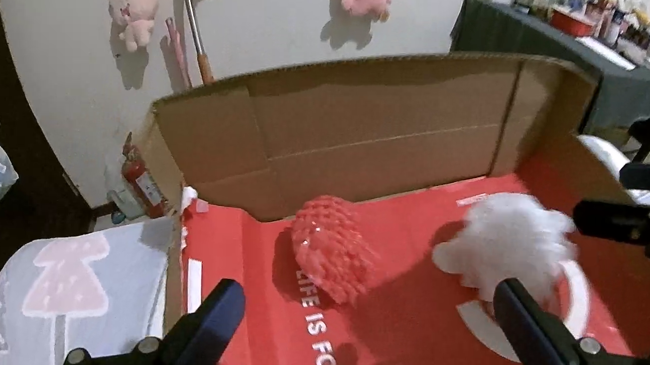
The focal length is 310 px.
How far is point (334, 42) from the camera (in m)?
1.003
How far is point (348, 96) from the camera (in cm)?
20.2
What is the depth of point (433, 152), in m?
0.265
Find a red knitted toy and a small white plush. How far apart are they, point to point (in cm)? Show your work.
Red knitted toy: at (332, 254), depth ≈ 19.1 cm
Small white plush: at (510, 236), depth ≈ 18.9 cm
Offset in the image plane ≈ 11.8 cm
Depth offset = 19.1 - 18.9 = 0.2 cm
Total distance = √(offset in the image plane² + depth offset²) = √(11.8² + 0.2²) = 11.8 cm
